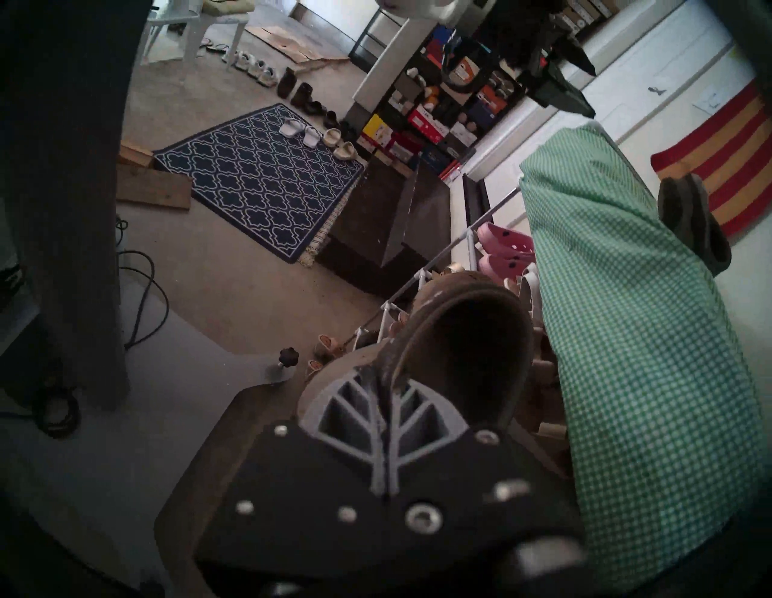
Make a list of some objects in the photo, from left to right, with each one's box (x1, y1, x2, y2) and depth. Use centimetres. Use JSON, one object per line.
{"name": "wooden board", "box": [116, 164, 192, 209], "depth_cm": 92.9}
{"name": "wooden board", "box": [117, 140, 153, 168], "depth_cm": 93.2}
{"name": "blue patterned rug", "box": [154, 104, 363, 263], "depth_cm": 143.7}
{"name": "white plastic chair", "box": [182, 13, 249, 68], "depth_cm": 119.5}
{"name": "white sandal", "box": [233, 52, 255, 72], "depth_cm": 184.1}
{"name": "wooden board", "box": [245, 26, 348, 64], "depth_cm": 260.6}
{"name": "white sandal", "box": [257, 66, 279, 88], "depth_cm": 191.7}
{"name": "white sandal", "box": [279, 118, 305, 139], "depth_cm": 175.9}
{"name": "white sandal", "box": [303, 126, 321, 148], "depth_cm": 185.2}
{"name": "white sandal", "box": [322, 128, 342, 148], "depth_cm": 198.6}
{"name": "white sandal", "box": [333, 142, 358, 161], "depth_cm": 203.5}
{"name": "pink clog", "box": [478, 255, 530, 285], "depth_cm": 59.7}
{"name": "white sandal", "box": [519, 263, 543, 328], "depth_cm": 48.1}

